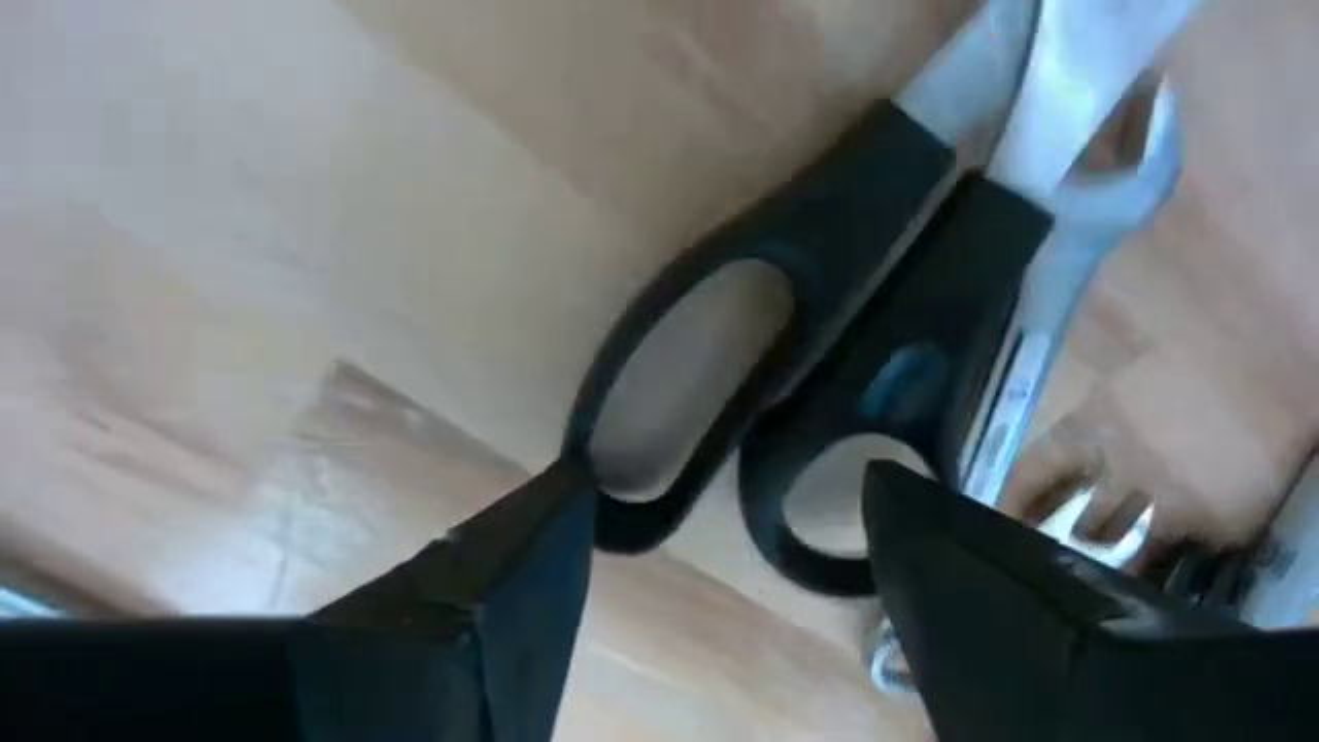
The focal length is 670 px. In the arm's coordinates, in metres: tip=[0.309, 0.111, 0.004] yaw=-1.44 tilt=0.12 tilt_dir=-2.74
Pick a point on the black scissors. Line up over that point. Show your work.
Black scissors: at (825, 359)
Going straight down, the gripper lands at: (729, 468)
Offset right in the image: about 0.014 m
Offset up in the image: about 0.021 m
Image right, in the arm's axes = (cos(yaw), sin(yaw)) = (cos(-1.44), sin(-1.44)) = (0.130, -0.991)
Image up, in the arm's axes = (-sin(yaw), cos(yaw)) = (0.991, 0.130)
Move = offset right * image right + offset up * image up = 0.014 * (0.130, -0.991) + 0.021 * (0.991, 0.130) = (0.023, -0.011) m
Goal = tip + move = (0.309, 0.111) + (0.023, -0.011) = (0.332, 0.100) m
Distance to move = sqrt(0.023^2 + (-0.011)^2) = 0.025 m
Already lined up (within 0.02 m)? 0.025 >= 0.02, so no
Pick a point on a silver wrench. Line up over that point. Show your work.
Silver wrench: at (1062, 238)
Going straight down, the gripper lands at: (729, 468)
Offset right in the image: about 0.049 m
Offset up in the image: about 0.039 m
Image right, in the arm's axes = (cos(yaw), sin(yaw)) = (cos(-1.44), sin(-1.44)) = (0.130, -0.991)
Image up, in the arm's axes = (-sin(yaw), cos(yaw)) = (0.991, 0.130)
Move = offset right * image right + offset up * image up = 0.049 * (0.130, -0.991) + 0.039 * (0.991, 0.130) = (0.045, -0.043) m
Goal = tip + move = (0.309, 0.111) + (0.045, -0.043) = (0.354, 0.068) m
Distance to move = sqrt(0.045^2 + (-0.043)^2) = 0.062 m
Already lined up (within 0.02 m)? 0.062 >= 0.02, so no
